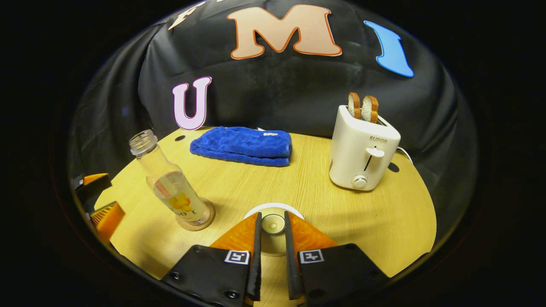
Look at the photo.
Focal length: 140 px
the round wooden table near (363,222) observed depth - 19.9 cm
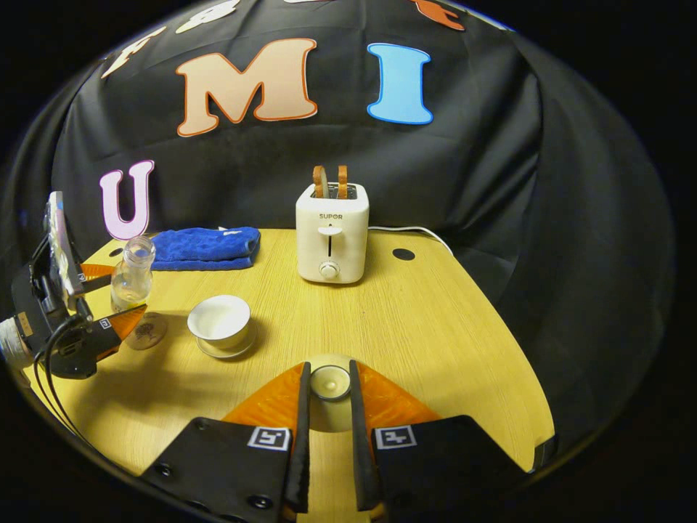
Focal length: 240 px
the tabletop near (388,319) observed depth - 35.8 cm
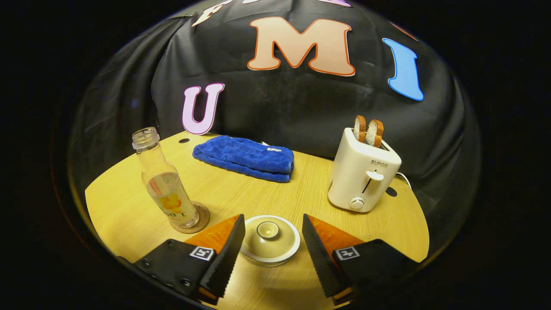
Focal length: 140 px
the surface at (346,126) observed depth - 42.7 cm
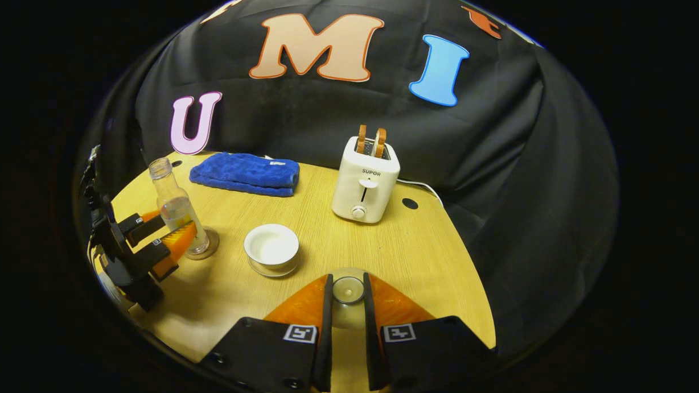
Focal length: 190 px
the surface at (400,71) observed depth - 40.9 cm
